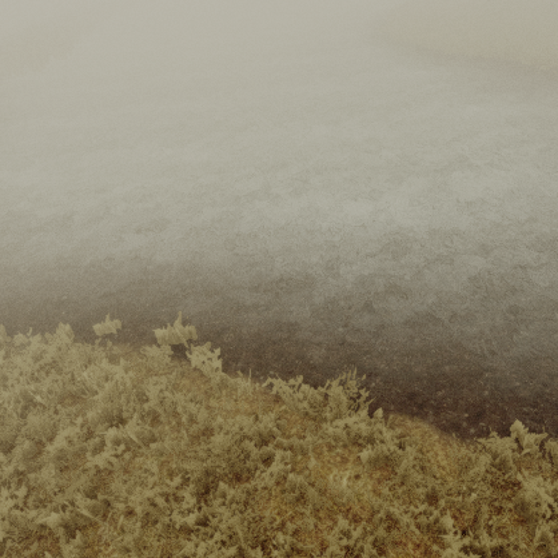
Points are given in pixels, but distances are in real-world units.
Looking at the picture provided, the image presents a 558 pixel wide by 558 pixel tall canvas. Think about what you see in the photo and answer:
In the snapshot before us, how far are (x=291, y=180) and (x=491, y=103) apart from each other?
7881 mm

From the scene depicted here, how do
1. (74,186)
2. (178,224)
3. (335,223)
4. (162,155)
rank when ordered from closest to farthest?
(335,223) → (178,224) → (74,186) → (162,155)

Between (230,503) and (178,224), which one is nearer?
(230,503)

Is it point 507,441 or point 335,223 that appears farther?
point 335,223

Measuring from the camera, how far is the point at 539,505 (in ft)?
14.5

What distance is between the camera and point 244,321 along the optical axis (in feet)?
23.5

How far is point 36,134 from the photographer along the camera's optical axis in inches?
646

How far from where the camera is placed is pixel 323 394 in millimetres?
5769

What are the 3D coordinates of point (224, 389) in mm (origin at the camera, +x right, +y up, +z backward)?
(-742, -1503, -6153)

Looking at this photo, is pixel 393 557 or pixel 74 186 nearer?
pixel 393 557

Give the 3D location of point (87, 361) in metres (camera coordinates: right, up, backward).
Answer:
(-2.90, -1.21, -6.76)

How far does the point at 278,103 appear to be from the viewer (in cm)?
1617

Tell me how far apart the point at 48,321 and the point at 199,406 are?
374 centimetres

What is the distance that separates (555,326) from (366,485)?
3763mm

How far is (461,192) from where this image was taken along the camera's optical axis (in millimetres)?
9530

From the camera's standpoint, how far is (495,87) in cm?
1456

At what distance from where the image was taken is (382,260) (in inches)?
314

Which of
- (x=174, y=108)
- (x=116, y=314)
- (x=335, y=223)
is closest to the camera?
(x=116, y=314)

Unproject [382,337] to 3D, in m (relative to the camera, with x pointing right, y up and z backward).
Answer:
(1.58, -0.85, -6.53)

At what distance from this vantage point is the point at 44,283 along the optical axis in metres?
8.70

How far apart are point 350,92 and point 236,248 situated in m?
10.6

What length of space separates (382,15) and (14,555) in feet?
111
